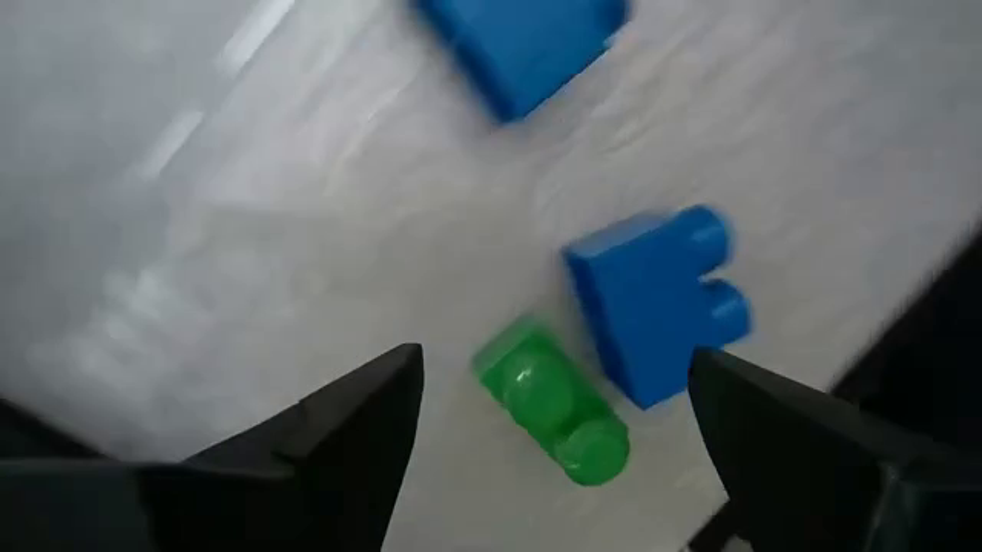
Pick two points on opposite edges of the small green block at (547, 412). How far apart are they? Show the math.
Actual span ~ 3.0 cm
Edges: (526, 430), (588, 380)
Span in pixels = sqrt((588 - 526)**2 + (430 - 380)**2) = 80 px
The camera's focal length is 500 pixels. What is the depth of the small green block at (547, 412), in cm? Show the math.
Depth = focal length * actual span / span in pixels = 500 * 3.0 / 80 = 18.8 cm
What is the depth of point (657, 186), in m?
0.20
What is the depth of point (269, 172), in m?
0.18
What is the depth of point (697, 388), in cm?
9.9
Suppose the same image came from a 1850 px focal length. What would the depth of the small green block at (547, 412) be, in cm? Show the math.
Depth = focal length * actual span / span in pixels = 1850 * 3.0 / 80 = 69.4 cm
